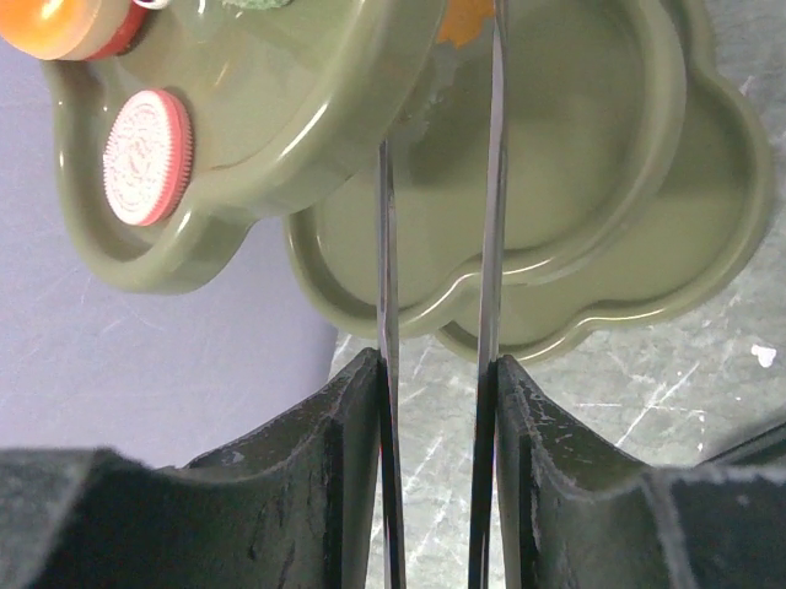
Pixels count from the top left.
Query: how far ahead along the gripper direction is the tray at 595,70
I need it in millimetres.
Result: Around 117 millimetres
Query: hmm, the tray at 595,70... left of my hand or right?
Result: Right
